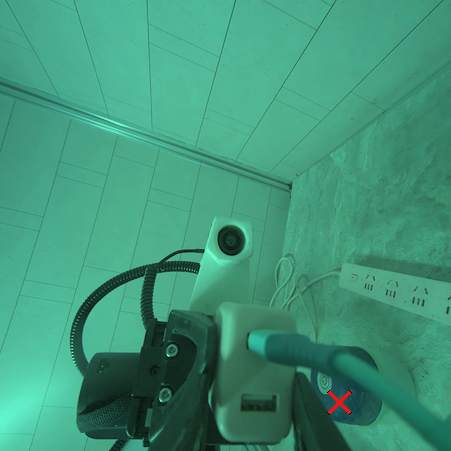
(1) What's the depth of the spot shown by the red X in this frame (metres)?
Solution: 0.303 m
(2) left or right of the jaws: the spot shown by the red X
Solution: right
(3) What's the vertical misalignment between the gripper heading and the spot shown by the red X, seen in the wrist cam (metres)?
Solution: down: 0.211 m
